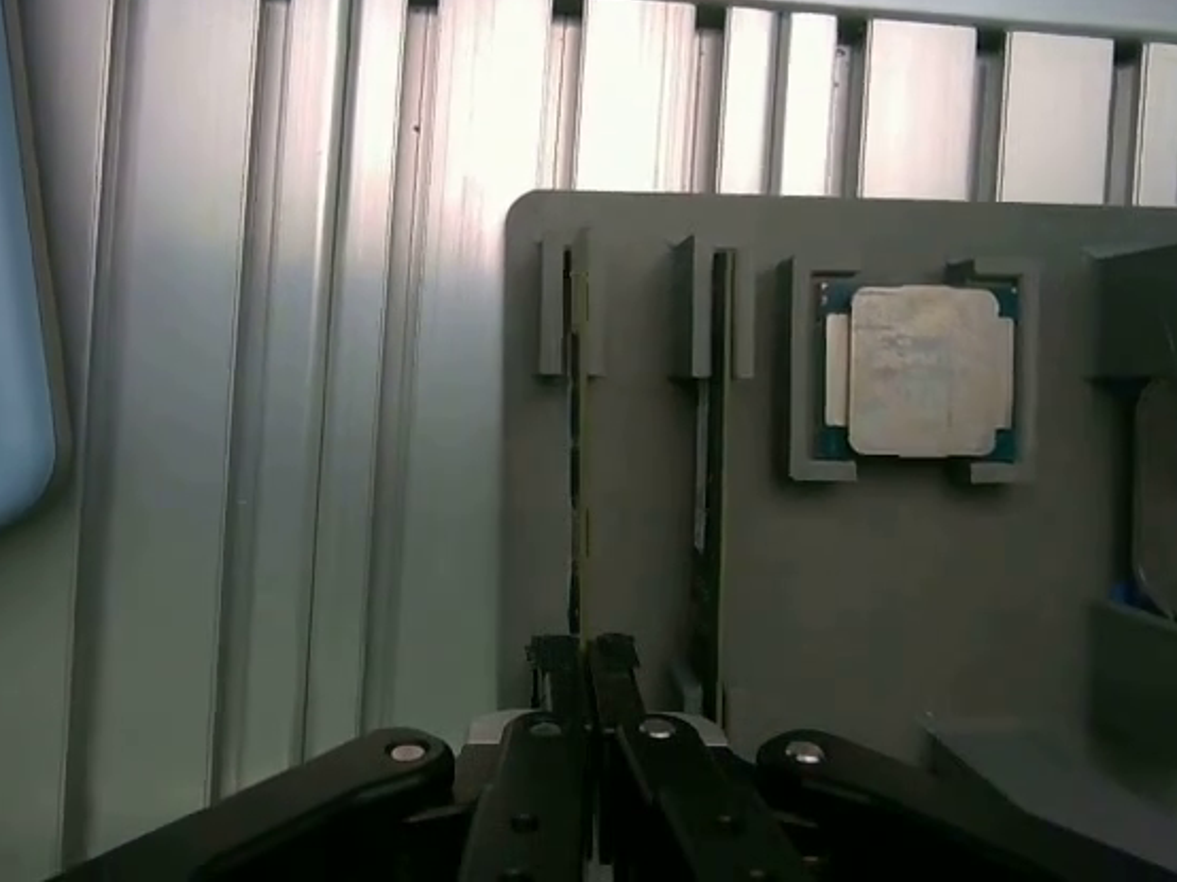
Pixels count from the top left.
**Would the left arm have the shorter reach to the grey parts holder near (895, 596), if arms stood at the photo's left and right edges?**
No

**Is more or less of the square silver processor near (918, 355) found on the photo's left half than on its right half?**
Less

